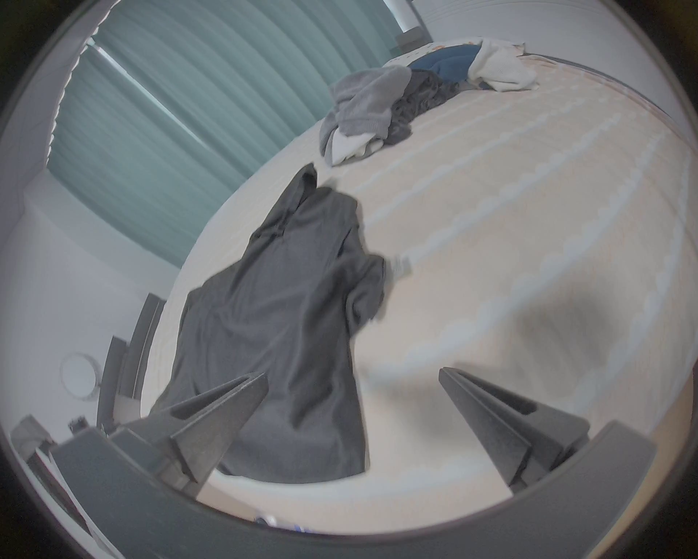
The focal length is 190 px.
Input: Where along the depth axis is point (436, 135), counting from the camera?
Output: 22.7 centimeters.
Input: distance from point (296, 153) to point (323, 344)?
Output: 75.4 centimeters.
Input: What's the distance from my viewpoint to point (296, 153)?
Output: 63.9 centimeters.
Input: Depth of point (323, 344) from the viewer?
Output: 14.7 centimeters.
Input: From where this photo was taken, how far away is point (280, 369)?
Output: 16.7 centimeters.
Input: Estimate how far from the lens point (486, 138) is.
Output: 17.2 centimeters.
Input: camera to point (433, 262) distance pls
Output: 14.3 centimeters.
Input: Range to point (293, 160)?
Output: 58.6 centimeters.
